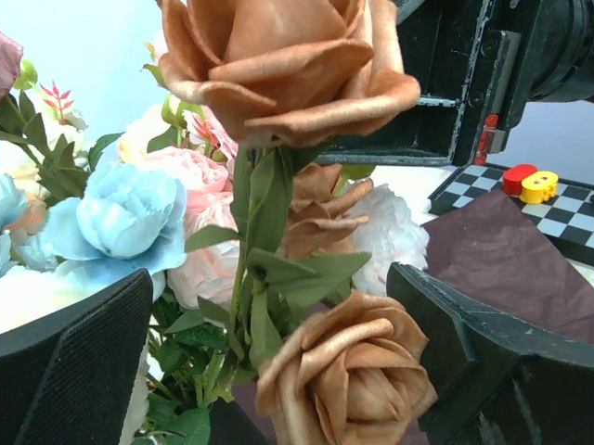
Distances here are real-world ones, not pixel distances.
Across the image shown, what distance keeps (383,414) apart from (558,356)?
0.146ft

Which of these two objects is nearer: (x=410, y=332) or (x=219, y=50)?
(x=219, y=50)

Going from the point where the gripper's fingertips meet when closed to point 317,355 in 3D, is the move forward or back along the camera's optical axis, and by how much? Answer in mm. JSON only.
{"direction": "back", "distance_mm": 49}

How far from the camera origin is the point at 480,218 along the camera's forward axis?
0.730 m

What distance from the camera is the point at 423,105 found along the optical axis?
163mm

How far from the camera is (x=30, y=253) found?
0.819ft

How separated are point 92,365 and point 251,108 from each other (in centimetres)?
7.1

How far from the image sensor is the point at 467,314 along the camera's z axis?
98mm

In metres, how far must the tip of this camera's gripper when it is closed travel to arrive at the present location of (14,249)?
0.200

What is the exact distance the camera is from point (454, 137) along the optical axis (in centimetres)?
15.9

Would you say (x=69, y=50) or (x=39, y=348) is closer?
(x=39, y=348)

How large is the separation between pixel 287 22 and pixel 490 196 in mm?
764

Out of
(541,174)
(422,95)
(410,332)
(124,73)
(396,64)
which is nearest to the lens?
(396,64)

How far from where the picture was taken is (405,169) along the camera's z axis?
0.968 m

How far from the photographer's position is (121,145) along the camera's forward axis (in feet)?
1.024

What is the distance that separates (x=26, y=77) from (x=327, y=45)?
366 mm

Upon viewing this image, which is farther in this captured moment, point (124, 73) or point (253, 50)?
point (124, 73)

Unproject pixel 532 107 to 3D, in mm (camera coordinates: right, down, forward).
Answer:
(444, -219, 778)

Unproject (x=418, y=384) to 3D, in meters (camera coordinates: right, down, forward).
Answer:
(0.031, 0.041, 0.103)

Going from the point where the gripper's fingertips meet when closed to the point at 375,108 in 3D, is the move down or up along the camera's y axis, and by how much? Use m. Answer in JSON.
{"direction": "up", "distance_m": 0.042}

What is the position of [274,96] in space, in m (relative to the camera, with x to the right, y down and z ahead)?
(-0.005, -0.025, 0.079)

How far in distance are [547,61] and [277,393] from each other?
17.6cm

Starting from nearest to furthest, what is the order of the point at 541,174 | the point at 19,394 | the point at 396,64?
1. the point at 19,394
2. the point at 396,64
3. the point at 541,174

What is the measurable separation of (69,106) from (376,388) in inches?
14.44

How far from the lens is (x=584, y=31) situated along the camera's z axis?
0.600 ft

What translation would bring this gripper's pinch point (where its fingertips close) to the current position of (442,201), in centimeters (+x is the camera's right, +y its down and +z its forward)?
(29.0, -6.0, 64.8)

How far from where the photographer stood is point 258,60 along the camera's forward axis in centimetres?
7.4
